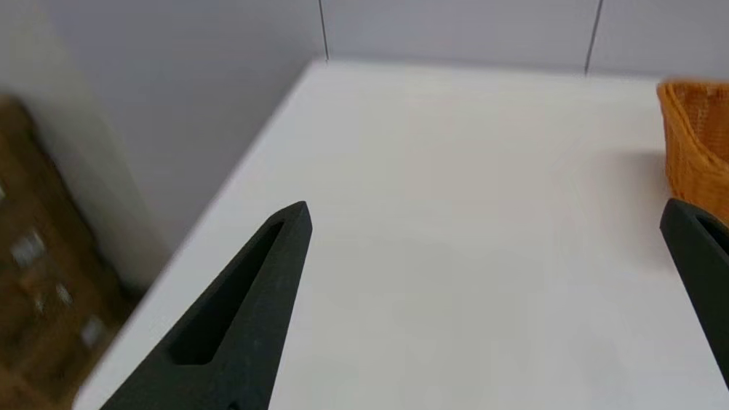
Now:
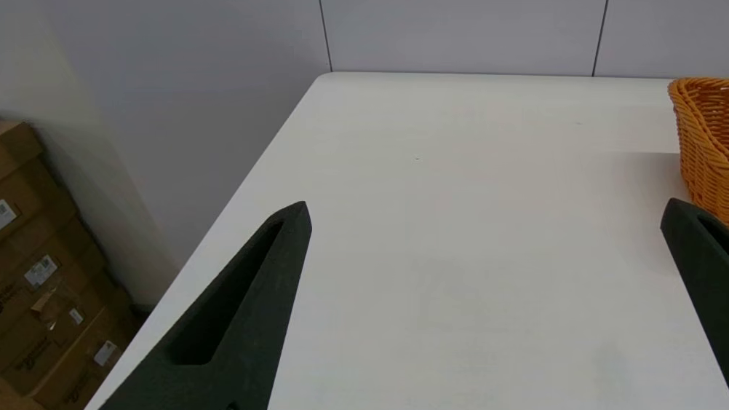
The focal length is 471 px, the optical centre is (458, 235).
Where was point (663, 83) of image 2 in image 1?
[652, 83]
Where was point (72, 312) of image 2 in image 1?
[59, 288]
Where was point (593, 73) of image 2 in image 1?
[587, 65]
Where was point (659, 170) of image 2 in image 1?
[647, 168]
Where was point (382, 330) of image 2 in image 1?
[376, 315]
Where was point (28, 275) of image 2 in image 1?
[16, 252]
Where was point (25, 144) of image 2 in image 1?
[13, 119]
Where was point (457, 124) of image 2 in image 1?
[451, 117]
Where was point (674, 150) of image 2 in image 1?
[661, 150]
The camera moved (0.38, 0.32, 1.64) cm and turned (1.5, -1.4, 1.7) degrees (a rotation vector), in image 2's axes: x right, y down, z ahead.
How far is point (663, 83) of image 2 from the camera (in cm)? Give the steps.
Match in image 1: (652, 83)
Lens distortion: small
Corrected for the turn = (652, 83) rotated by (-1.5, 1.4, -1.7) degrees = (659, 89)
Disparity in y = 89 − 83 = 6 px, too small to triangulate
Depth by eye ≈ 70.7 cm
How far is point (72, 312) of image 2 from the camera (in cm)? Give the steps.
Match in image 1: (59, 288)
Lens distortion: small
Corrected for the turn = (59, 288) rotated by (-1.5, 1.4, -1.7) degrees = (79, 311)
Disparity in x = 79 − 72 = 7 px, too small to triangulate
Depth by eye ≈ 101.3 cm
